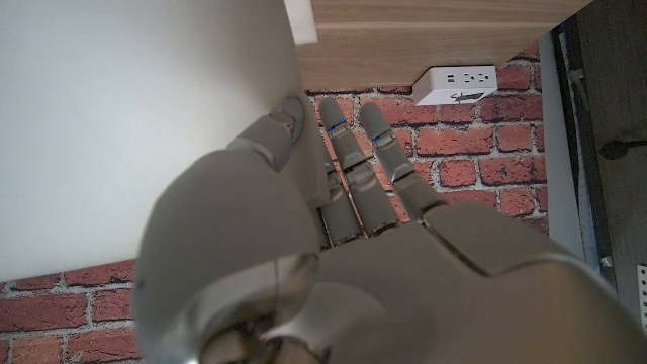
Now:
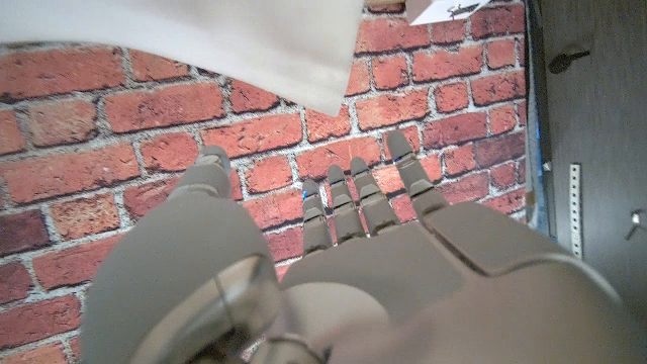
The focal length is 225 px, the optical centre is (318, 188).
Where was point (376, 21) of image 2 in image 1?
[384, 99]
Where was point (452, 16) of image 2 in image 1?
[457, 101]
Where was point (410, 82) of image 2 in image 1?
[414, 154]
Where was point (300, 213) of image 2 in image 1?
hidden
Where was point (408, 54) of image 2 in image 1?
[414, 129]
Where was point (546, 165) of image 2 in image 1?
[605, 260]
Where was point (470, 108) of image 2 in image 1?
[478, 186]
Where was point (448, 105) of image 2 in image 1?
[453, 180]
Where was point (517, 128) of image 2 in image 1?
[536, 214]
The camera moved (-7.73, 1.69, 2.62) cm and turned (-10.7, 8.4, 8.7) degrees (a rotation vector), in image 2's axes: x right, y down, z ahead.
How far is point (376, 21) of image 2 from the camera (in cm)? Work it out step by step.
Match in image 1: (384, 99)
Lens distortion: small, but non-square pixels can throw off triangulation
Depth ≈ 45.5 cm
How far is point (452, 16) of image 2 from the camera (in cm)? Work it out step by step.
Match in image 1: (457, 101)
Lens distortion: small, but non-square pixels can throw off triangulation
Depth ≈ 45.9 cm
